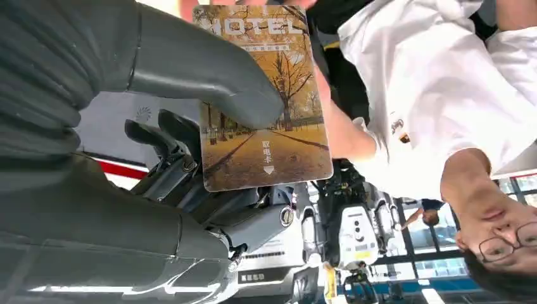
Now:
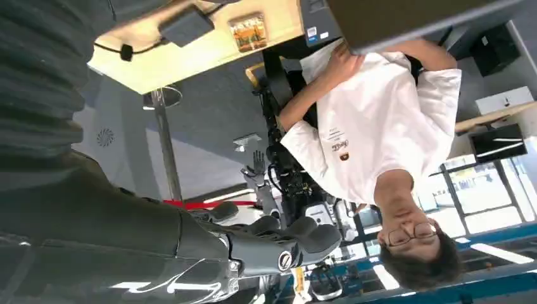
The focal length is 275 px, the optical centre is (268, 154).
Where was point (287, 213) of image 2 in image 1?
[322, 212]
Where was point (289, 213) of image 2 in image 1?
[325, 212]
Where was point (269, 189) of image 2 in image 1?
[305, 185]
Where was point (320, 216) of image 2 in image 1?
[359, 219]
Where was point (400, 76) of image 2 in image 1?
[457, 38]
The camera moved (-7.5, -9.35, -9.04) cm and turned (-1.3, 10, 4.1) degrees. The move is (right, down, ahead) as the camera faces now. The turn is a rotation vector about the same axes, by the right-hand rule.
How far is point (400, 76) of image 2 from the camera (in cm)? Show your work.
Match in image 1: (457, 38)
Lens distortion: small
Without the rotation = (457, 38) rotated by (1.3, -10, -4.1) degrees = (387, 31)
Parallax in y = 31 - 76 = -45 px
Pixels from centre = 31 - 154 = -123 px
Depth = (focal length * move down - pixels from centre * move ahead) / parallax = (275 * (-9.35) - (-123) * (-9.04)) / (-45) = (-2571.25 - 1111.92) / (-45) = -3683.17 / (-45) = 81.8 cm
